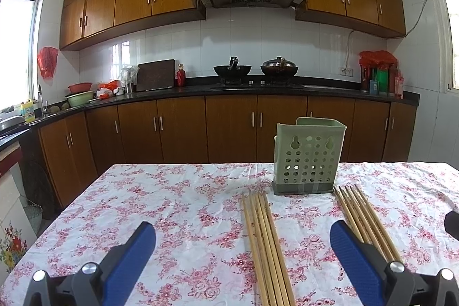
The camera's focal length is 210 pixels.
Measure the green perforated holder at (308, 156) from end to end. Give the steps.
True span ~ 15.4 cm
Edge pixels: (306, 194), (311, 117)
Span in pixels = sqrt((311 - 306)**2 + (194 - 117)**2) = 77 px
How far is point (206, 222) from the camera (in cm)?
33.2
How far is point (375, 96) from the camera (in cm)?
142.5
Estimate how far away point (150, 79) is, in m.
1.81
